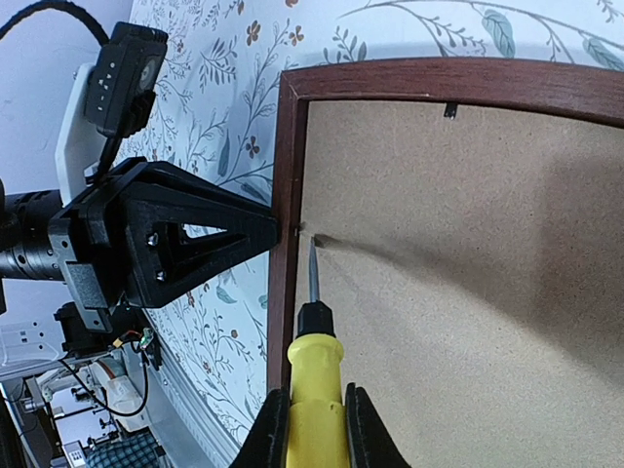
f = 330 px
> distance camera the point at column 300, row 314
121 millimetres
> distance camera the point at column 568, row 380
86 millimetres
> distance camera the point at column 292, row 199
167 millimetres
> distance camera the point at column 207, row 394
338 millimetres
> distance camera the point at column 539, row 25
83 millimetres
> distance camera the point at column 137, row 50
115 millimetres
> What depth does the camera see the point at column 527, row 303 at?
98 millimetres
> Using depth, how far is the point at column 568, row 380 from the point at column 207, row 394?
355 millimetres
